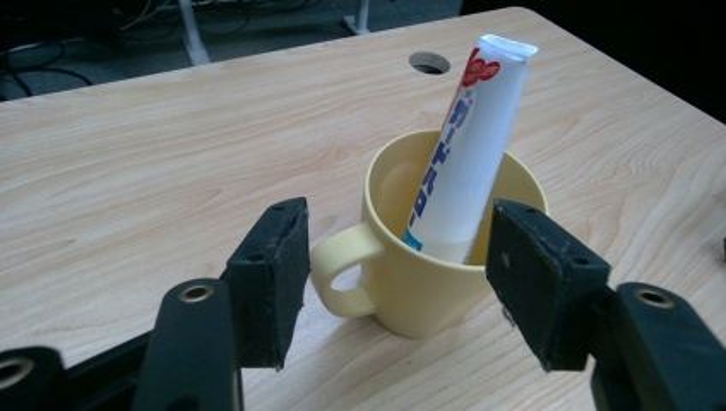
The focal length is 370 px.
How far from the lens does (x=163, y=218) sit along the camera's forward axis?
10.42 inches

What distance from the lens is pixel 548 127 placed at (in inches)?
14.99

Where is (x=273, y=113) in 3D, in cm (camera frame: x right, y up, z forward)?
(-8.5, 8.6, 34.8)

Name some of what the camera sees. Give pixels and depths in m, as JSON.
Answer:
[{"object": "white tube", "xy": [466, 146], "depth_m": 0.162}, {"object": "yellow mug", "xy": [425, 261], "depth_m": 0.149}]

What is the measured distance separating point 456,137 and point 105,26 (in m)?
1.49

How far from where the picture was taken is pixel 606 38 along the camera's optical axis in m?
0.60

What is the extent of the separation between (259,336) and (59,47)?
76.01 inches

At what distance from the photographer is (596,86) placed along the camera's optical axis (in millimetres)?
443

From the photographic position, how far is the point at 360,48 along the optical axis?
438 mm

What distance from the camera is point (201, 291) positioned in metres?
0.07

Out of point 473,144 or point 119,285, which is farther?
point 119,285

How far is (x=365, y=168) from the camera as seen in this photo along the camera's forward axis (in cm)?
31.7

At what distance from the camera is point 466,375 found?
21.9 centimetres

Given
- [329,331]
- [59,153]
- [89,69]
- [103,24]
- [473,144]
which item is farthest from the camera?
[89,69]

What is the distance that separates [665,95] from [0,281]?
65.3cm

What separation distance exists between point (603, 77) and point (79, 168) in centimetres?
56.2

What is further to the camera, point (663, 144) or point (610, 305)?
point (663, 144)

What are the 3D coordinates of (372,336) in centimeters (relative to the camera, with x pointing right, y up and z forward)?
(0.6, -8.0, 22.8)
